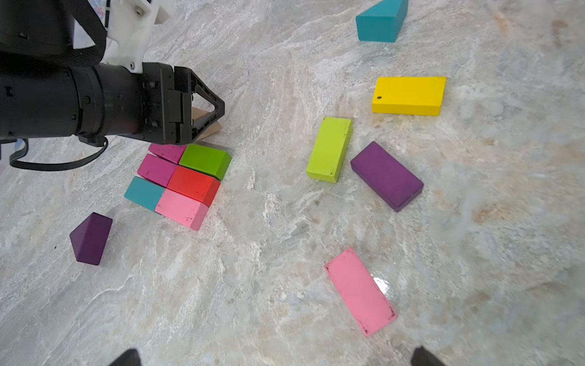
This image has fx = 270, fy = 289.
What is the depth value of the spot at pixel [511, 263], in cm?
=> 20.6cm
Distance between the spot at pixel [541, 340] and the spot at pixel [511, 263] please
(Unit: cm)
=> 4.8cm
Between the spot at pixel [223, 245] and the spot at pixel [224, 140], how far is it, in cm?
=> 12.6cm
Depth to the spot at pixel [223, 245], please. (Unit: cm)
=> 28.5cm
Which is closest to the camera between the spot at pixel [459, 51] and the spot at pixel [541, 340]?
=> The spot at pixel [541, 340]
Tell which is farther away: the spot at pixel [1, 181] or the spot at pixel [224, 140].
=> The spot at pixel [1, 181]
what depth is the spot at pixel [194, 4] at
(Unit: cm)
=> 48.8cm
